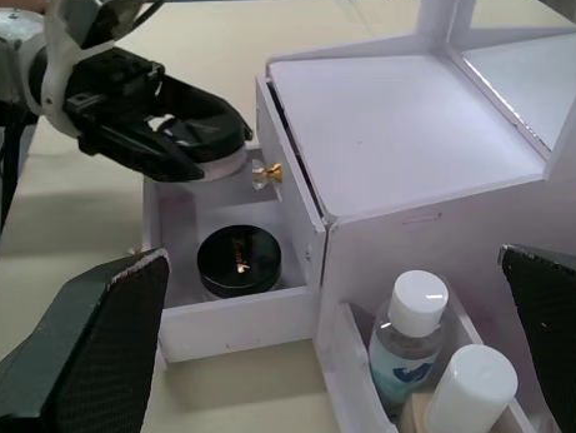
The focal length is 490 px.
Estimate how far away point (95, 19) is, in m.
0.252
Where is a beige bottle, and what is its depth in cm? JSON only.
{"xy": [446, 423], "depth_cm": 19.0}
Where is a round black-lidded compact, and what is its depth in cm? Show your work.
Position in the image: (240, 254)
Opposite edges: (198, 267), (280, 254)
Span in pixels = √((280 − 198)² + (267 − 254)²) = 83 px
Actual span ≈ 5.2 cm
Distance from the camera = focal length × actual span ÷ span in pixels = 490 × 5.2 ÷ 83 = 30.7 cm
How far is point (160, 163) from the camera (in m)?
0.281
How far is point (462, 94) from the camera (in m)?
0.309
